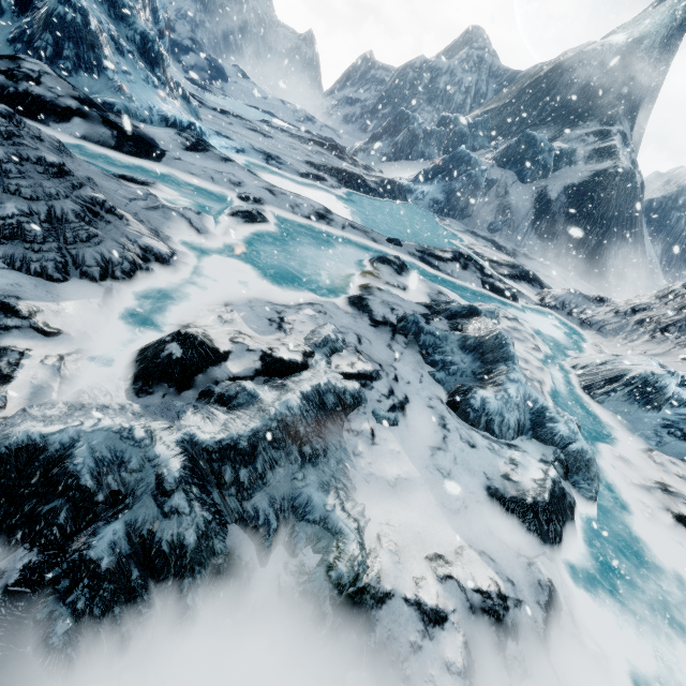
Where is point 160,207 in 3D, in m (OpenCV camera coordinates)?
(-4.35, -3.23, 8.17)

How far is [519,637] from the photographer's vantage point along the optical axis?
345 centimetres

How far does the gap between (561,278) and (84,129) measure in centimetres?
3138

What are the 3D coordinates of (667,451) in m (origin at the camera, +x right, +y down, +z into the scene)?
(7.88, 2.64, 8.34)

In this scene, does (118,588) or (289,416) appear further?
(289,416)

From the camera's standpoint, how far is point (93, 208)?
5875 millimetres

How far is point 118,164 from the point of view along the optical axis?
10297mm

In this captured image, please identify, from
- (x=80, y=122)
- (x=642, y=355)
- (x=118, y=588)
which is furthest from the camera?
(x=642, y=355)

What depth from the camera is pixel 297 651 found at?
2822mm

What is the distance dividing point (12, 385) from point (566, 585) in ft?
21.7

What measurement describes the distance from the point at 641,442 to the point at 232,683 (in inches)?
395

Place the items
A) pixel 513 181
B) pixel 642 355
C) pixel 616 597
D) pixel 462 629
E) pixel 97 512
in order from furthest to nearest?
pixel 513 181 > pixel 642 355 > pixel 616 597 > pixel 462 629 > pixel 97 512

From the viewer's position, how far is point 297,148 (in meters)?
28.2

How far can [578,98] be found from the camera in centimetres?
4559

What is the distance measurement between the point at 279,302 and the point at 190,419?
3.79 m

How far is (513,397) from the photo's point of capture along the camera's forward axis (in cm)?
630

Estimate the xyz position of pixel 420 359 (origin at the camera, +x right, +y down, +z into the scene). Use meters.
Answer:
(1.61, 0.34, 7.10)

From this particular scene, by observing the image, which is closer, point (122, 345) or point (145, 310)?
point (122, 345)

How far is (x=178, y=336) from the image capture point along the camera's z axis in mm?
4176

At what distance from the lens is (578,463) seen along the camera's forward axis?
589 cm

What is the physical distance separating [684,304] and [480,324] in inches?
565

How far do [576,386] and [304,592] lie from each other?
9991mm

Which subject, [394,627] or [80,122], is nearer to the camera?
[394,627]
